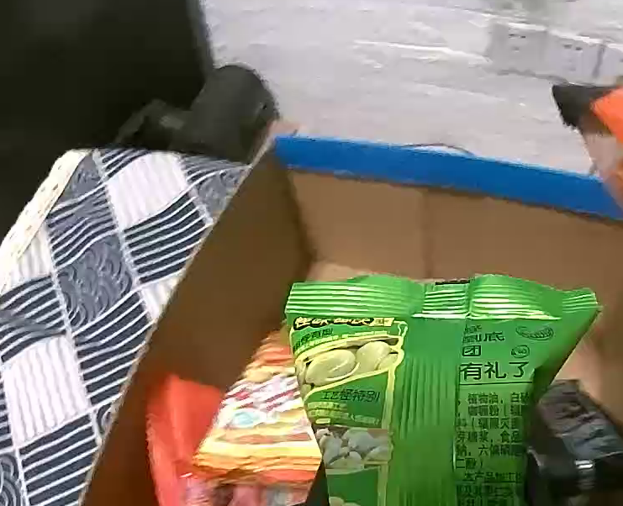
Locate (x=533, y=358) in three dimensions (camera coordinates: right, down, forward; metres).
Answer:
(0.045, 0.021, 0.097)

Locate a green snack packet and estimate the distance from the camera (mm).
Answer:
[438, 462], 86 mm

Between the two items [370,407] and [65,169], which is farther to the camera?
[65,169]

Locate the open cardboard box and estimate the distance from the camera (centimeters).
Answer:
(430,221), 31.6 centimeters

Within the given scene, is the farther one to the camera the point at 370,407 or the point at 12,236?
the point at 12,236

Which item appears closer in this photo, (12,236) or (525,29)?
(12,236)

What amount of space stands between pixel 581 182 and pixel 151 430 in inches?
9.77

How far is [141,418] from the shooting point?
216 millimetres

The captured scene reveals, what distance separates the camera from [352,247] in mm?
362

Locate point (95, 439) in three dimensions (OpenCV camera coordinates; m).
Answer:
(-0.160, 0.123, 0.329)

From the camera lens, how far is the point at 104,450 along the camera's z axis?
192 millimetres

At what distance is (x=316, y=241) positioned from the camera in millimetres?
371

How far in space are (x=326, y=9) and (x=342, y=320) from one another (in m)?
0.783

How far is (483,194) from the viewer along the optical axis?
283mm

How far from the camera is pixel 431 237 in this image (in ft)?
1.072

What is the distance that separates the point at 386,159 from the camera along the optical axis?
0.959 ft

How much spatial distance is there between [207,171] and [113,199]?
0.097 metres

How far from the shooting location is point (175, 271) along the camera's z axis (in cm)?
40.0

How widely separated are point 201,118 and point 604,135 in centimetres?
77.6
